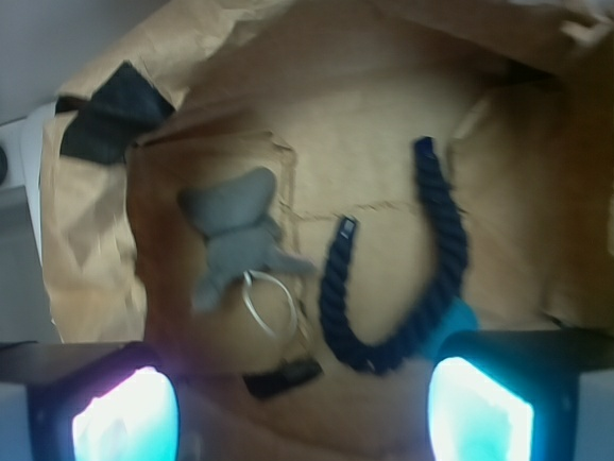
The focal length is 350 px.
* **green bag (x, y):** no green bag visible
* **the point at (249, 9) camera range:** 116 millimeters
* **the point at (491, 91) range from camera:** 211 millimeters
